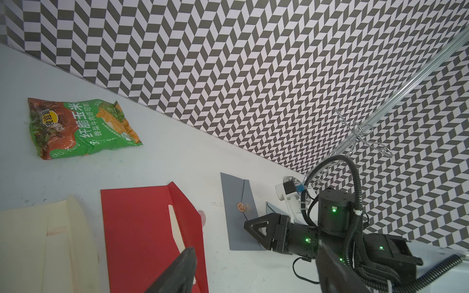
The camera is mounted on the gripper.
### Tell me the along-axis distance from the gripper's tips to the envelope at <235, 186>. Answer in inches. Just the number.
14.3

### I'm aiming for the envelope at <235, 186>: left or right from here?
left

